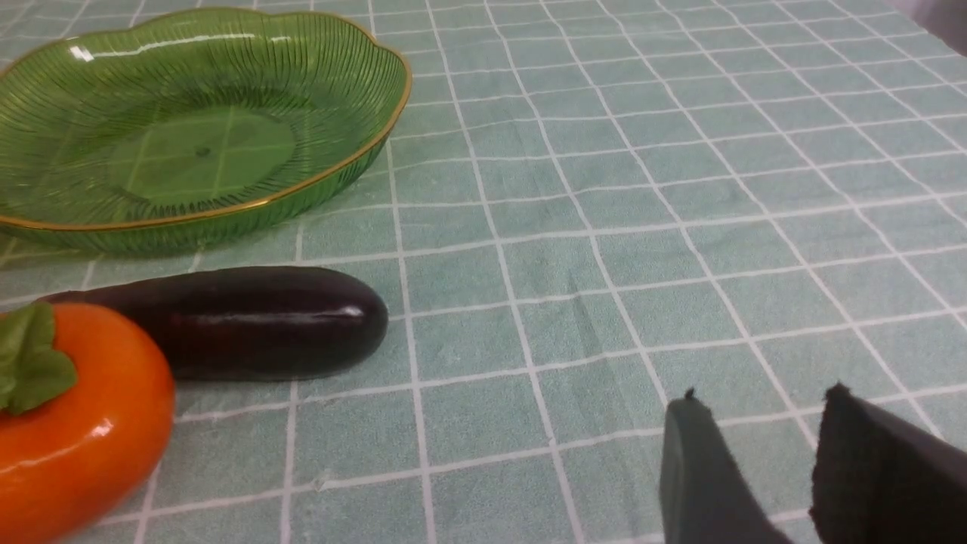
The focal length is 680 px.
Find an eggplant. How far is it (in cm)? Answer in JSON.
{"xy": [249, 321], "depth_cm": 25.9}
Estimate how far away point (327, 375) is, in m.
0.283
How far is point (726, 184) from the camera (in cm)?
38.8
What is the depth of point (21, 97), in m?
0.401
